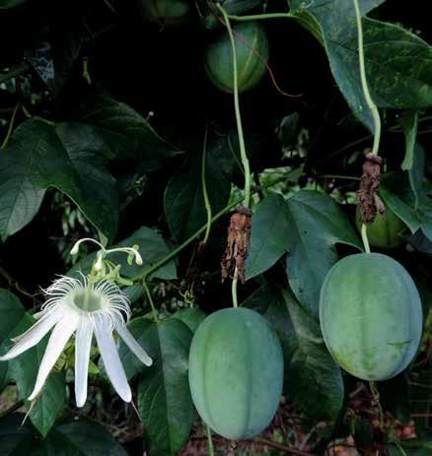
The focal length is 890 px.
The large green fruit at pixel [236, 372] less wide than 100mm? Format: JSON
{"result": true}
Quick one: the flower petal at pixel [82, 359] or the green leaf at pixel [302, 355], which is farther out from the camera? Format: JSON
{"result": "green leaf"}
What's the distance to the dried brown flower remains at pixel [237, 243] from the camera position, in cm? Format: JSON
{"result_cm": 38.9}
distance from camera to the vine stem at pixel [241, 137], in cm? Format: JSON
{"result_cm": 41.9}
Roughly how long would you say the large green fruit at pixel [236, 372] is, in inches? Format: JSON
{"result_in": 2.3}
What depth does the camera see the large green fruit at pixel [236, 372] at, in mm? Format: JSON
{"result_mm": 387}
